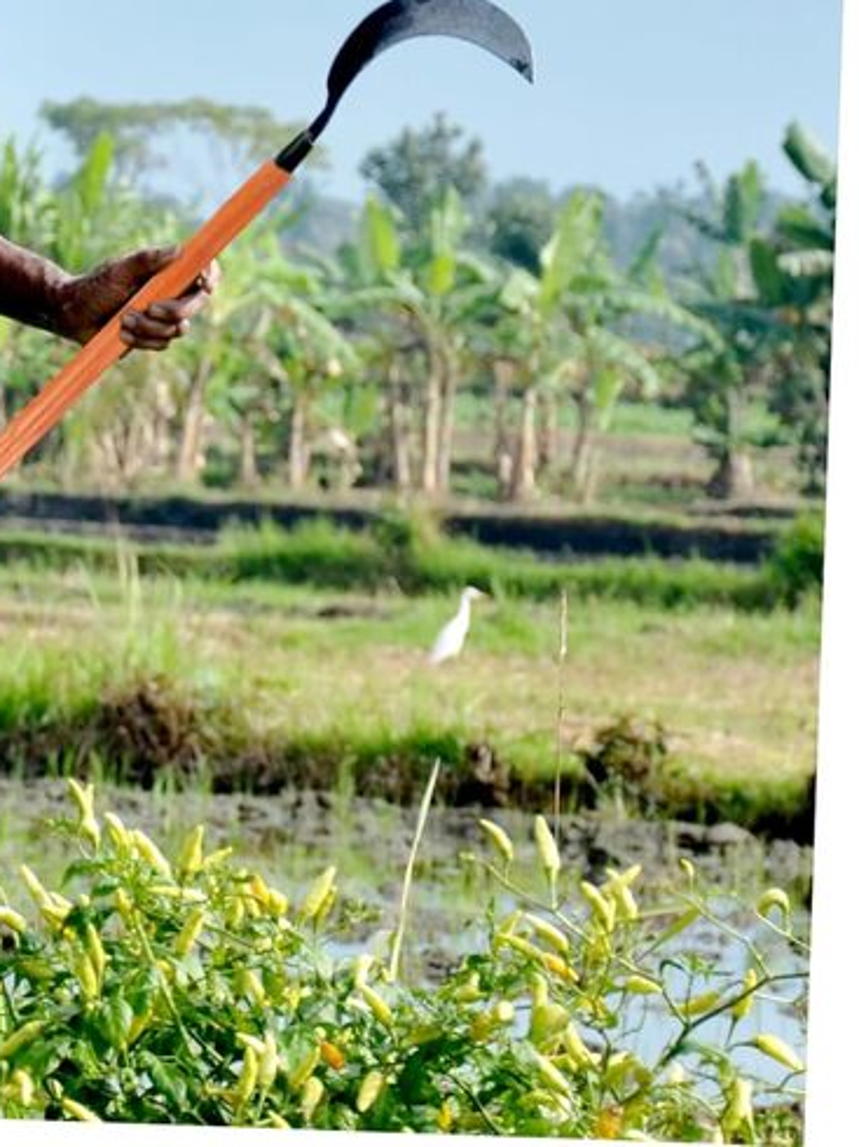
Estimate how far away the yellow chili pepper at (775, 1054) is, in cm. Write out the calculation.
Endpoints: (753, 1035), (804, 1069)
True size ≈ 6.0 cm
Apparent size = √((804 − 753)² + (1069 − 1035)²) = 61 px
Focal length ≈ 5800 px
Depth = focal length × true size ÷ apparent size = 5800 × 6.0 ÷ 61 = 570.5 cm
